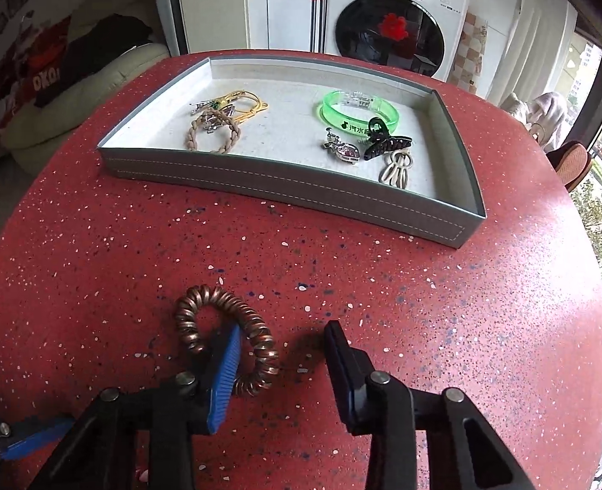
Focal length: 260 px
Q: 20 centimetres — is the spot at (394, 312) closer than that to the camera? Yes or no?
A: yes
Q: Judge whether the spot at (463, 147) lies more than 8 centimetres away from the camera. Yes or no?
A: yes
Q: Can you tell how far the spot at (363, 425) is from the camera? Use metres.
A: 0.063 metres
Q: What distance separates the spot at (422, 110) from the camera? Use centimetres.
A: 26.4 centimetres
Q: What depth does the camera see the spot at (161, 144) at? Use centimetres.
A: 20.3 centimetres
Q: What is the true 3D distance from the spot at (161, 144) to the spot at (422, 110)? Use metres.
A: 0.293 metres
